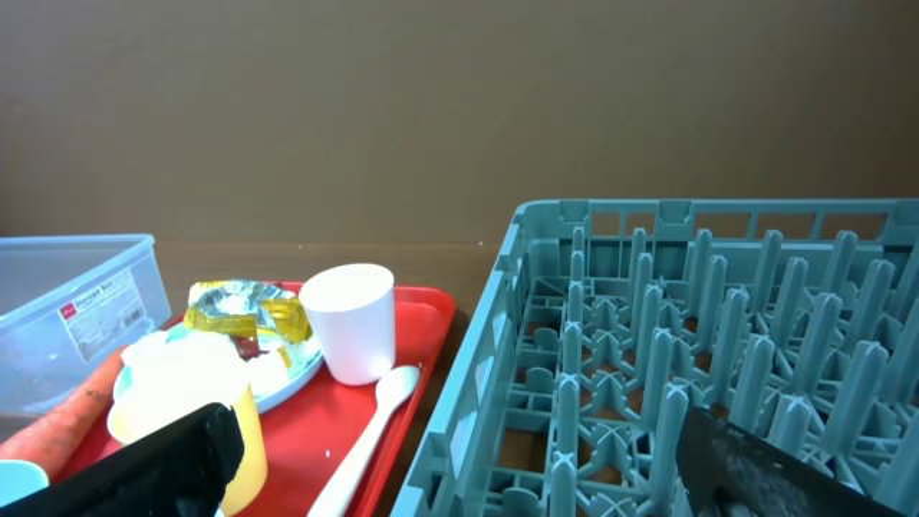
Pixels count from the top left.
Query: How far should I advance the hand so its fingertips are level with the red tray @ (313, 425)? I need it in centimetres. Answer in JSON.
Result: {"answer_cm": 19.4}
Query: If you want to line up with the carrot @ (43, 444), is it a left or a right move? Answer in JSON.
Result: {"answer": "left"}
Query: Find the left/right offset of the spoon @ (397, 382) relative to the tips of the gripper. I need it in centimetres. Answer in JSON. Use signs: + is right.
Result: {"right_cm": -4.8}
